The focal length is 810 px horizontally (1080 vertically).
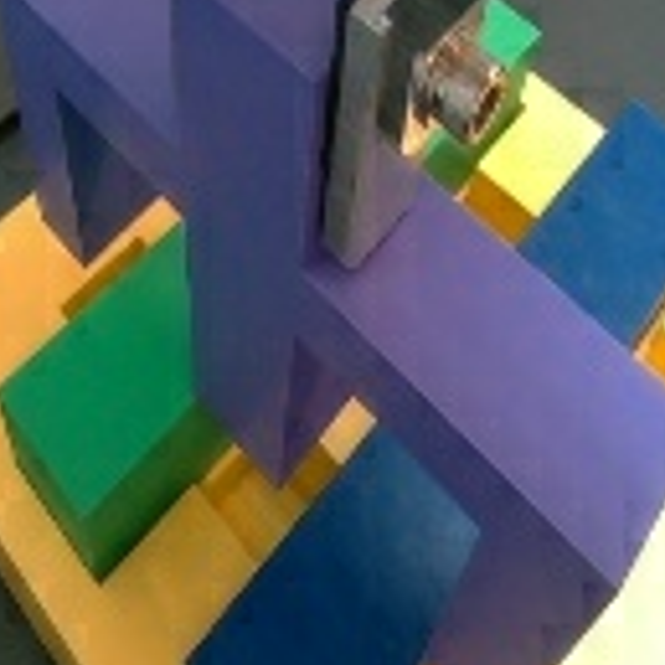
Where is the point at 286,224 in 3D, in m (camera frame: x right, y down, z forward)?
(-0.008, -0.014, 0.138)

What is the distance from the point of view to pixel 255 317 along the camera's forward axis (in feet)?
0.534

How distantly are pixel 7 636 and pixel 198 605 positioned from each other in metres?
0.082

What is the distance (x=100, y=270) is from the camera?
0.255 m

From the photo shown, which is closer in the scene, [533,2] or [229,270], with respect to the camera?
[229,270]

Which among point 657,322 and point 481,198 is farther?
point 481,198

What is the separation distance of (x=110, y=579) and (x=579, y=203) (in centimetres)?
15.9

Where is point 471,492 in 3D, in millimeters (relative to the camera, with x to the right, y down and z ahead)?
(23, 20, 140)

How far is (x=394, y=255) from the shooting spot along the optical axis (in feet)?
0.483

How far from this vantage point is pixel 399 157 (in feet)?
0.442

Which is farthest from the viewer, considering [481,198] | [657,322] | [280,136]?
[481,198]

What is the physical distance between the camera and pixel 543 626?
0.471 feet

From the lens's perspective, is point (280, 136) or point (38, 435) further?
point (38, 435)

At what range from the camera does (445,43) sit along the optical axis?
0.113 metres

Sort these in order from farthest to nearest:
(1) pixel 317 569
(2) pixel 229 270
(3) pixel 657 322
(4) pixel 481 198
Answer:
1. (4) pixel 481 198
2. (3) pixel 657 322
3. (1) pixel 317 569
4. (2) pixel 229 270

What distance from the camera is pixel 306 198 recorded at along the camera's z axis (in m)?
0.131

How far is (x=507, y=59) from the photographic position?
10.92 inches

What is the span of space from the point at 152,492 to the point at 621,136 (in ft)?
0.554

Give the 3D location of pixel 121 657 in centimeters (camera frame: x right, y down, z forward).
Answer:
(-5.4, 6.2, 20.2)

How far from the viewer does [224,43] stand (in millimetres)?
126

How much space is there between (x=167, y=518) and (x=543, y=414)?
0.119m

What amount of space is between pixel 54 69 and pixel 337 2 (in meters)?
0.087

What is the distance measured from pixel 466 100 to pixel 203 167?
0.181ft
